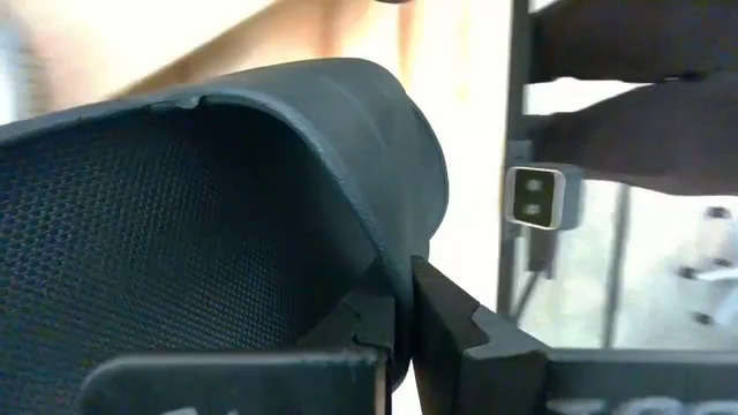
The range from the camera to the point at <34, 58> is 5.8 in.
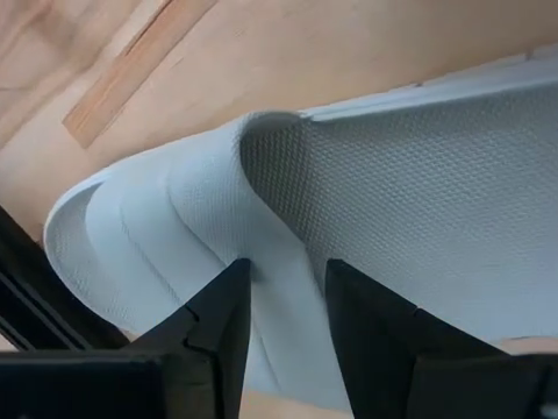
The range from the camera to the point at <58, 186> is 7.7 in.
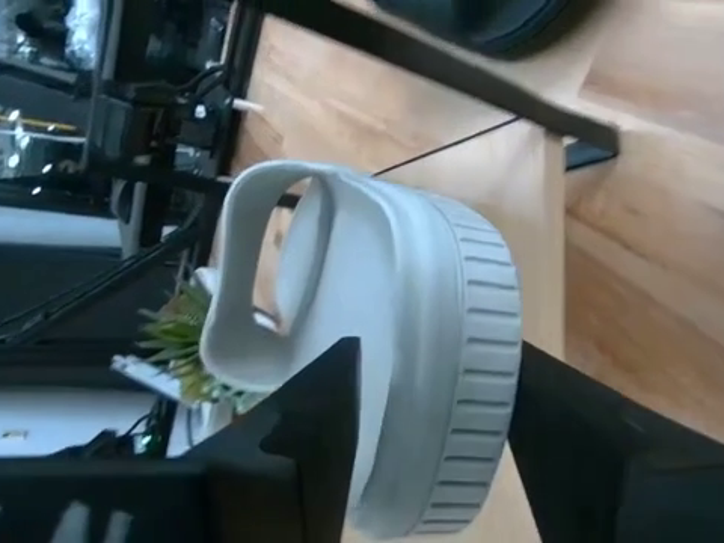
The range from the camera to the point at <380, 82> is 14.2 in.
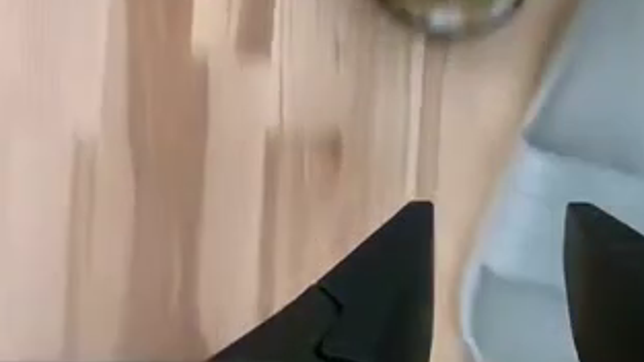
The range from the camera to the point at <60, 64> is 16.4 in.
